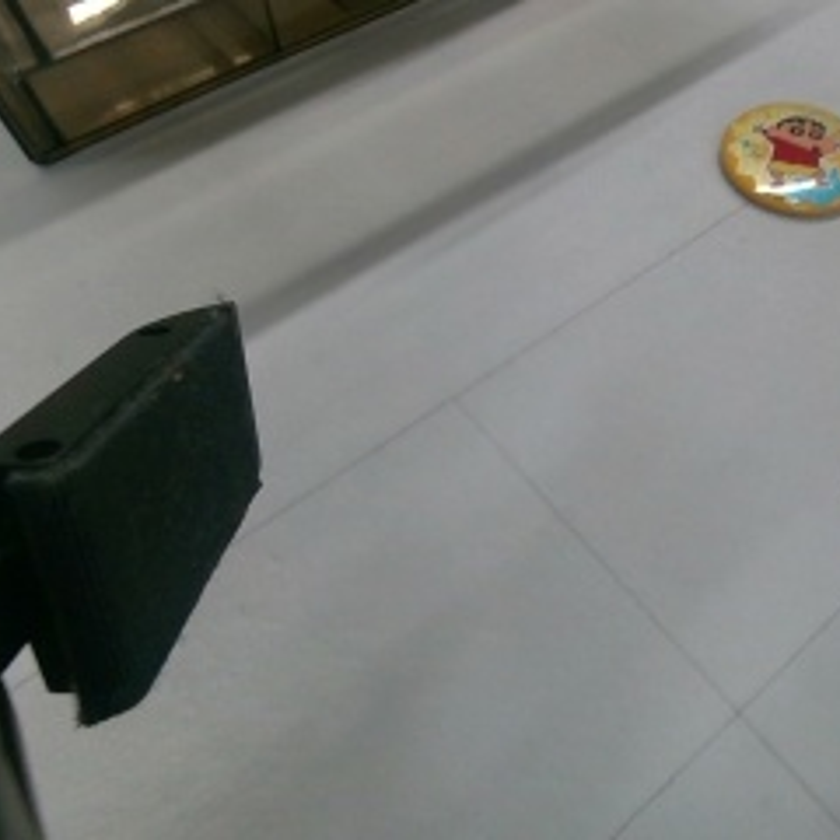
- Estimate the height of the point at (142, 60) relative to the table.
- Its height is 1.8 centimetres.
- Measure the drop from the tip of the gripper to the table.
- The tips are 6.6 centimetres up.
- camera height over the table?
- It's 15.7 centimetres up.
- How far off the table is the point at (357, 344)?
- Its height is 0.0 centimetres.
